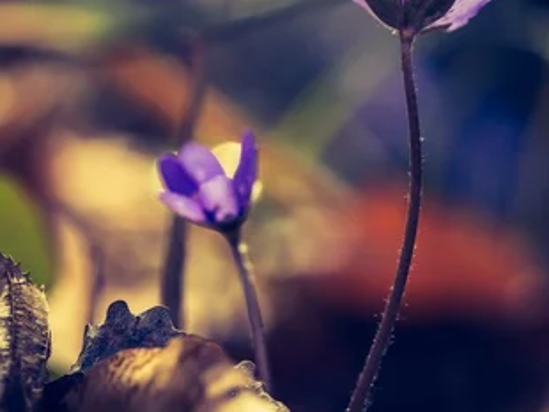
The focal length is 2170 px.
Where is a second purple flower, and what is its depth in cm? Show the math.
Position in the image: (209, 184)
Edges: (165, 184), (255, 183)
Size in the image = √((255 - 165)² + (184 - 183)²) = 90 px
Physical size ≈ 1.4 cm
Depth = focal length × physical size / size in the image = 2170 × 1.4 / 90 = 33.8 cm
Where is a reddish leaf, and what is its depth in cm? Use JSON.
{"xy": [440, 264], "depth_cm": 55.2}
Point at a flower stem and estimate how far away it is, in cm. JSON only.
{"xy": [404, 255], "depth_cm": 30.7}
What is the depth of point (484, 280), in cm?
55.0
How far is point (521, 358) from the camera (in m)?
0.533
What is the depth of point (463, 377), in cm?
50.7
